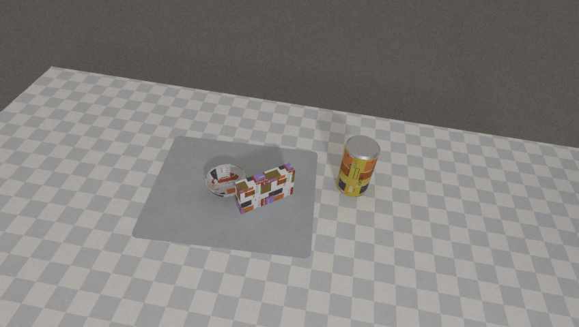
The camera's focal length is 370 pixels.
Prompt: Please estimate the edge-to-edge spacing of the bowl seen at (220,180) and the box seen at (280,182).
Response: 0.008 m

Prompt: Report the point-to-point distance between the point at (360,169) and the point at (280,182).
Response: 0.155 m

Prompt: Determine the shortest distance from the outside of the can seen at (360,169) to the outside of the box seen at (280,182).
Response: 0.097 m

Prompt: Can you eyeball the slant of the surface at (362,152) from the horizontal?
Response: 1 deg

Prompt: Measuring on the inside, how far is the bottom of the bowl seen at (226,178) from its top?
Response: 0.025 m

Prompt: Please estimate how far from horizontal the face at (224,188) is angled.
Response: 0 deg

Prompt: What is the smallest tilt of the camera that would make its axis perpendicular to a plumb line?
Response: 47 deg

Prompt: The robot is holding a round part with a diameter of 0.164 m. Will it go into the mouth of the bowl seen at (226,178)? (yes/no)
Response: no

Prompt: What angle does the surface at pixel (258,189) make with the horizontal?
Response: 90 deg

